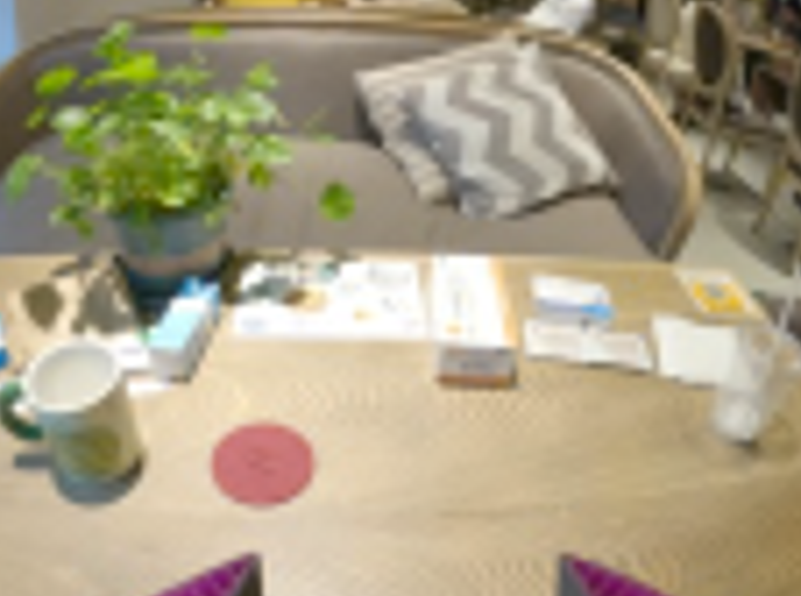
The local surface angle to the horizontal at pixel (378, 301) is 2°.
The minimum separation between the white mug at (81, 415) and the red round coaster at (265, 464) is 61 millimetres.
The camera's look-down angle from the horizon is 36°.
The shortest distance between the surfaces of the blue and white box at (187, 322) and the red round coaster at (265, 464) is 87 millimetres.
